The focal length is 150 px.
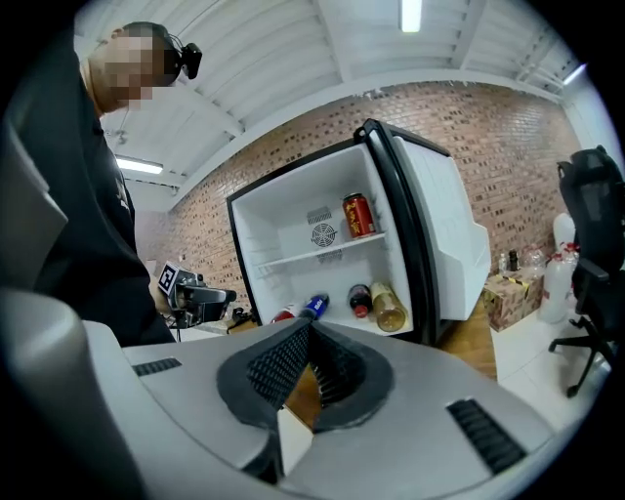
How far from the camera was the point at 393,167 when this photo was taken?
25.2 centimetres

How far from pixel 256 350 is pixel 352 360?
49mm

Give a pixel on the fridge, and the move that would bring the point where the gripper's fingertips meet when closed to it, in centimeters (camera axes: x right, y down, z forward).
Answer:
[321,234], offset (4.0, -10.8, 49.0)

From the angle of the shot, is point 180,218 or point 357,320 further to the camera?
point 180,218

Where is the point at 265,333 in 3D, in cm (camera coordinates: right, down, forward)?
(-3.0, 5.3, 8.1)

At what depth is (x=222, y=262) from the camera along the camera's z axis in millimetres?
2027

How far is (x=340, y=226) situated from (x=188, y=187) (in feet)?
10.737

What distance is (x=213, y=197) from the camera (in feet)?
6.646

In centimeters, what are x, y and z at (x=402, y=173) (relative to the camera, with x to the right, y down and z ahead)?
(17.6, -14.8, 24.7)

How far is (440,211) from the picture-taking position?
1.002 feet

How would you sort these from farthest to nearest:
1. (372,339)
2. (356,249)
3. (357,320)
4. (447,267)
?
(356,249), (357,320), (447,267), (372,339)

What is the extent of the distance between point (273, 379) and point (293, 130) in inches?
86.30

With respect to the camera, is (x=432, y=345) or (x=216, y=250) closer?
(x=432, y=345)

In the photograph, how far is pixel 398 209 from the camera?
0.274 m

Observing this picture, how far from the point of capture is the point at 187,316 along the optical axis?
260 millimetres

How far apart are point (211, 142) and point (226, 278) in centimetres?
227.0

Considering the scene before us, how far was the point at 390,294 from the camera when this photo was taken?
38.5 centimetres

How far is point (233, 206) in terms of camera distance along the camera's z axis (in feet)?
1.445
